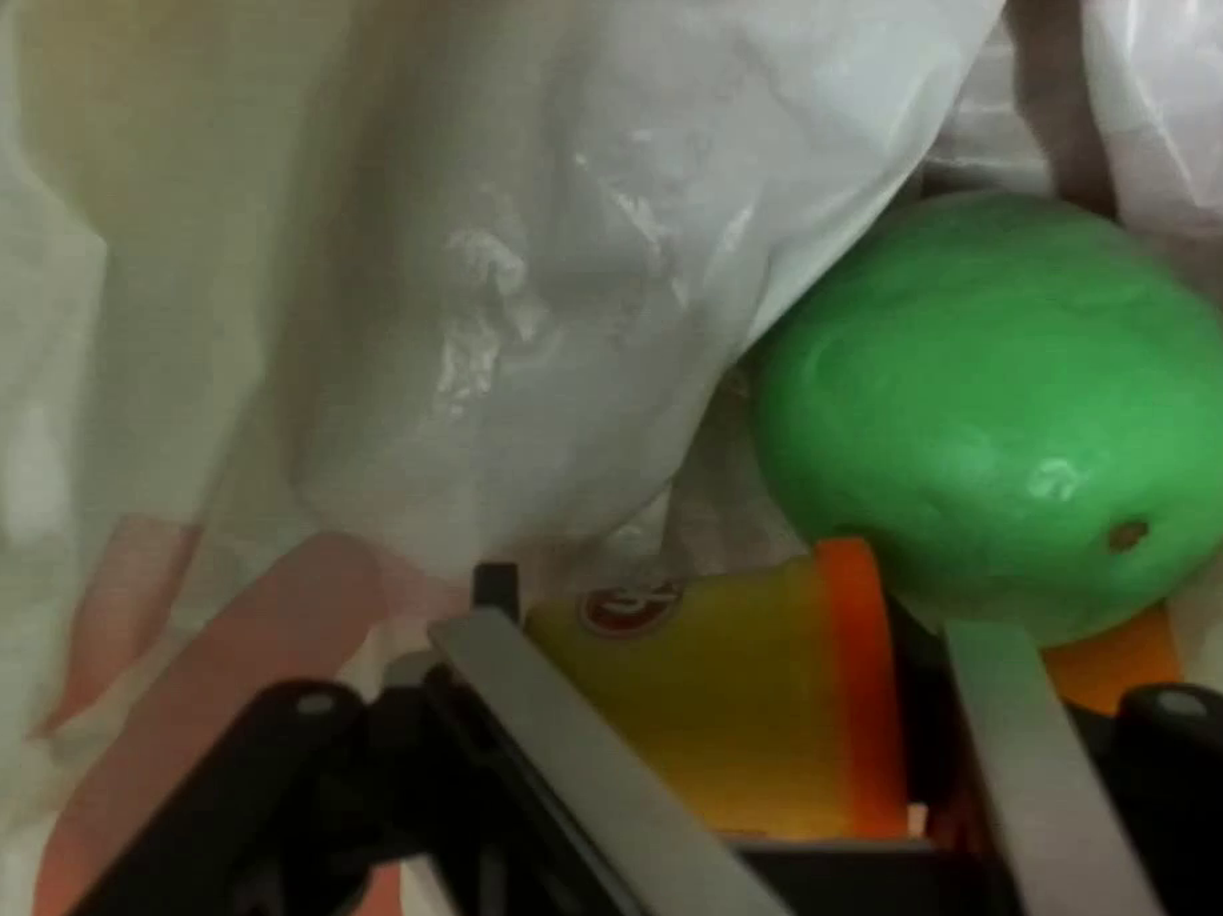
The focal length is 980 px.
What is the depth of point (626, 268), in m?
0.167
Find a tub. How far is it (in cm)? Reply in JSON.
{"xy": [711, 700], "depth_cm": 12.7}
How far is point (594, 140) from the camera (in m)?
0.162
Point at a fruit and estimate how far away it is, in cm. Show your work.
Position in the image: (1010, 412)
Opposite edges: (829, 271), (1189, 571)
Size in pixels = √((1189 − 829)² + (571 − 271)²) = 469 px
Physical size ≈ 7.5 cm
Distance from the camera = focal length × physical size / size in pixels = 980 × 7.5 / 469 = 15.7 cm
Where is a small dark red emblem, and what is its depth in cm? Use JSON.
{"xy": [626, 608], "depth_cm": 14.0}
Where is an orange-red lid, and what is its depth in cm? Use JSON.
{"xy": [866, 687], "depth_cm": 12.4}
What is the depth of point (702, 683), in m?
0.128
